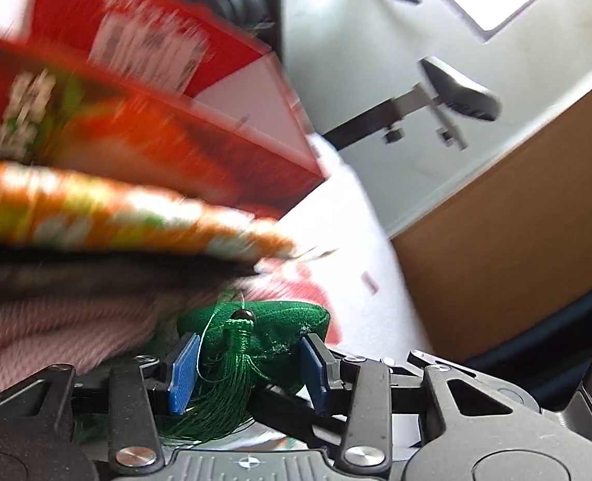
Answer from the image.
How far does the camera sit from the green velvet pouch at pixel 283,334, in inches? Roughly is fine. It's 6 inches away.
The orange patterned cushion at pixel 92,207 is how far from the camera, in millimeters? It's 130 millimeters away.
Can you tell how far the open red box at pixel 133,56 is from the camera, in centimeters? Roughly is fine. Close to 39 centimeters.
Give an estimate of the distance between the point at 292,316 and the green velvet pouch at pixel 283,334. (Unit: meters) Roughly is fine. It comes to 0.01 meters.
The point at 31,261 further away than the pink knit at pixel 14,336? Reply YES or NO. YES.
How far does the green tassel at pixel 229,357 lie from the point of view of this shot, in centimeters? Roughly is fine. Its depth is about 14 centimeters.
